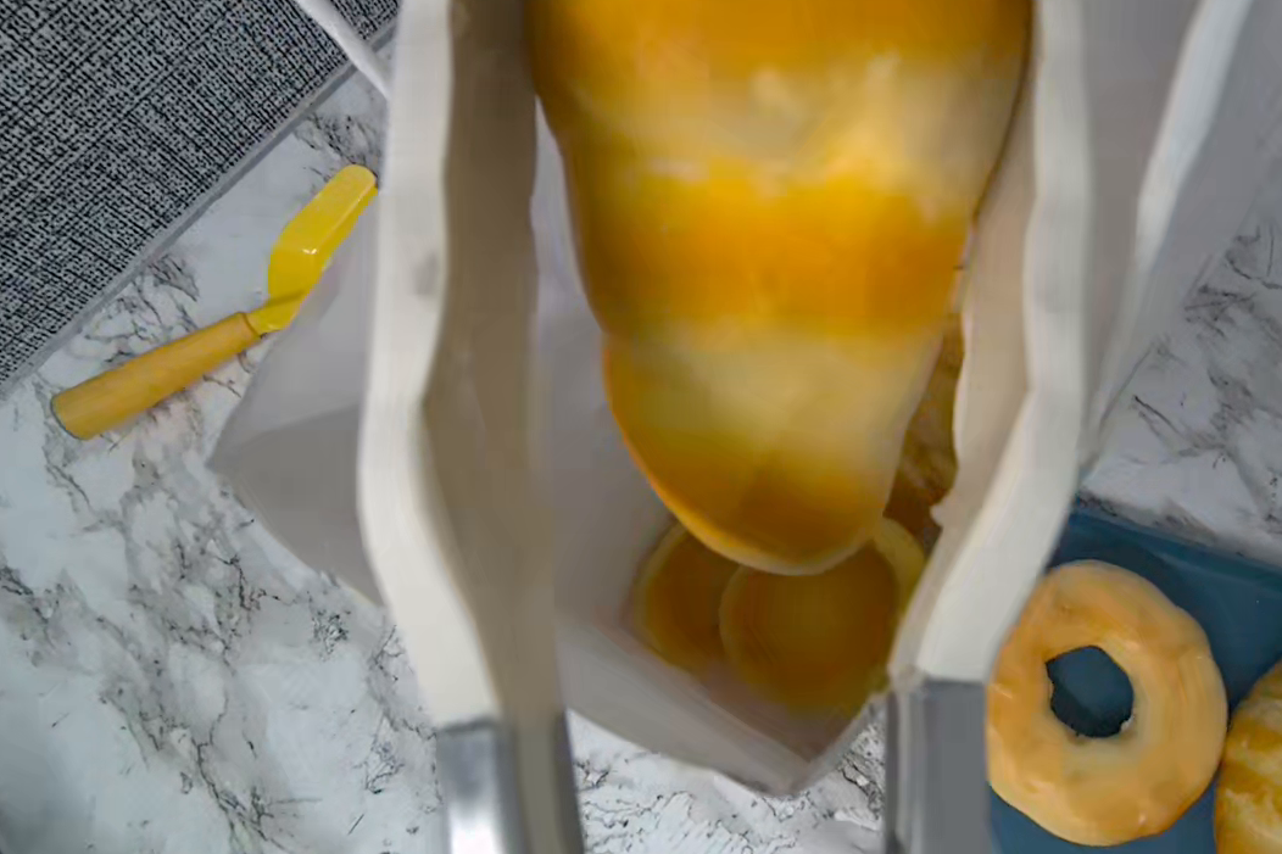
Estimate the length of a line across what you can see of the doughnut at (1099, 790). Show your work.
Actual size ≈ 10.1 cm
Opposite edges: (1041, 827), (1170, 601)
Apparent size = √((1170 − 1041)² + (827 − 601)²) = 260 px
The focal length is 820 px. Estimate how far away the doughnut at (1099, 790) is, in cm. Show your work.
Depth = focal length × actual size / apparent size = 820 × 10.1 / 260 = 31.9 cm
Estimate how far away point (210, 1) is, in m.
0.491
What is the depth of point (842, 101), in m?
0.084
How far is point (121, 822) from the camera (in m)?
0.396
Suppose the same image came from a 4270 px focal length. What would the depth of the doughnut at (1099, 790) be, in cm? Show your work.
Depth = focal length × actual size / apparent size = 4270 × 10.1 / 260 = 165.9 cm
